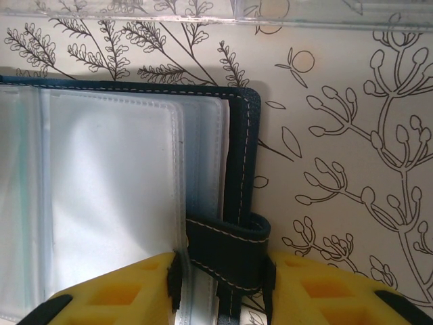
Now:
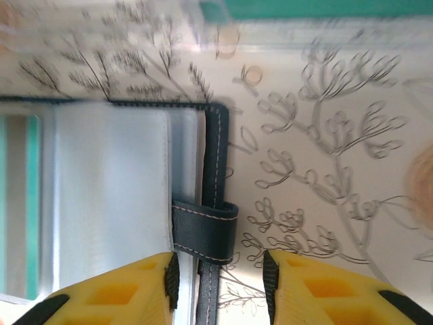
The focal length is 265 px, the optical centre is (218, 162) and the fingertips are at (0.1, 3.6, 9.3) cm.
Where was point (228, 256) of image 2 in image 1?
[255, 285]
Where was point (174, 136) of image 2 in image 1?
[191, 131]
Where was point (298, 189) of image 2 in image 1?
[350, 209]
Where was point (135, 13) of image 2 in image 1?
out of view
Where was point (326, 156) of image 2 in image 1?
[391, 170]
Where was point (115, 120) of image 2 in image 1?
[118, 109]
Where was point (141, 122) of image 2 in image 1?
[151, 112]
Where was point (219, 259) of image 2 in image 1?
[245, 288]
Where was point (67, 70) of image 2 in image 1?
[66, 42]
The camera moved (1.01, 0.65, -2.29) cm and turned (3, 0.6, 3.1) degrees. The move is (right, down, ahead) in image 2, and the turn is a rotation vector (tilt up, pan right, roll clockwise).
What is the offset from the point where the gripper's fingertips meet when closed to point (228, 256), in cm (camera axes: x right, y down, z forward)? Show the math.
Match in image 1: (255, 285)
Lens distortion: small
Corrected for the turn = (255, 285) rotated by (-3, -0.6, -3.1) degrees = (260, 300)
Parallax in y = 300 - 256 = 44 px
Pixels from centre = 300 - 162 = 138 px
Depth = (focal length * move down - pixels from centre * move ahead) / parallax = (265 * 0.65 - 138 * (-2.29)) / 44 = (172.25 - (-316.02)) / 44 = 488.27 / 44 = 11.1 cm
Right of the camera = (x - centre x) * depth / focal length = (228 - 218) * 11.1 / 265 = 0.4 cm
Down from the camera = (y - centre y) * depth / focal length = (256 - 162) * 11.1 / 265 = 3.9 cm
Offset = (right, down, depth) - fingertips = (0.4, 3.9, 11.1) - (0.1, 3.6, 9.3) = (0.3, 0.3, 1.8) cm
Between the fingers? maybe
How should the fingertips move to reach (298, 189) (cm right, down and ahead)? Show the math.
Match in image 1: (350, 209)
Lens distortion: small
Corrected for the turn = (350, 209) rotated by (-3, -0.6, -3.1) degrees = (351, 216)
Parallax in x = 351 - 298 = 53 px
Pixels from centre = 351 - 218 = 133 px
Depth = (focal length * move right - pixels from centre * move ahead) / parallax = (265 * 1.01 - 133 * (-2.29)) / 53 = (267.65 - (-304.57)) / 53 = 572.22 / 53 = 10.8 cm
Right of the camera = (x - centre x) * depth / focal length = (298 - 218) * 10.8 / 265 = 3.3 cm
Down from the camera = (y - centre y) * depth / focal length = (189 - 162) * 10.8 / 265 = 1.1 cm
Offset = (right, down, depth) - fingertips = (3.3, 1.1, 10.8) - (0.1, 3.6, 9.3) = (3.2, -2.5, 1.5) cm
Between the fingers? no
